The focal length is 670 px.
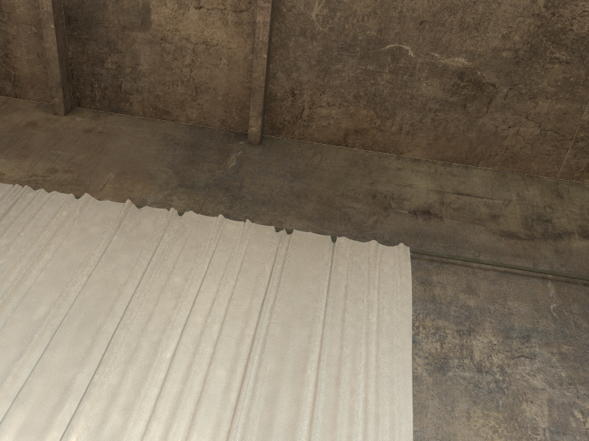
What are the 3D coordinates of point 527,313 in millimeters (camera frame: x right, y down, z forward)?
(2732, 1099, 7982)

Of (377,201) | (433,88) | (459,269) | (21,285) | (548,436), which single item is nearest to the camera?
(548,436)

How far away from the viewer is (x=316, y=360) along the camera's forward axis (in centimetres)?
668

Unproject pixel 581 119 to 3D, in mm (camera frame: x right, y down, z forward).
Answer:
(4237, -1453, 10507)

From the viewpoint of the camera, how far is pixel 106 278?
7.42 m

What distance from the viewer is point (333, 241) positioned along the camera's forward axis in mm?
8833

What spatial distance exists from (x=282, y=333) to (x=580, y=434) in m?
3.08

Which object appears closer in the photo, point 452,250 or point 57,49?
point 452,250

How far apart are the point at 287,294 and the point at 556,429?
10.1ft

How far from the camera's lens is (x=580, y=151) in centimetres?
1076

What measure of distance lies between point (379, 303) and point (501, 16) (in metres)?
4.76

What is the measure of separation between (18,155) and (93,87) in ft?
6.35

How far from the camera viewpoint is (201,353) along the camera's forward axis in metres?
6.54

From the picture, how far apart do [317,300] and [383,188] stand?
3.19 m

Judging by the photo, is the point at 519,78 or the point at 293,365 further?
the point at 519,78

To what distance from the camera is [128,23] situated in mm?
10565

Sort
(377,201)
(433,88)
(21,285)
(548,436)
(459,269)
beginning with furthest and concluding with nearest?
(433,88) → (377,201) → (459,269) → (21,285) → (548,436)

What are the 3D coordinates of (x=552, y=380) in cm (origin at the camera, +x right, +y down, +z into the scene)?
(271, 168, 705)

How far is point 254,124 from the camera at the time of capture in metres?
10.7

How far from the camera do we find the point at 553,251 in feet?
30.2

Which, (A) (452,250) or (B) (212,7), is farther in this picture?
(B) (212,7)

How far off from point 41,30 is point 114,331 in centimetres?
608

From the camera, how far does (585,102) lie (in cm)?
1037
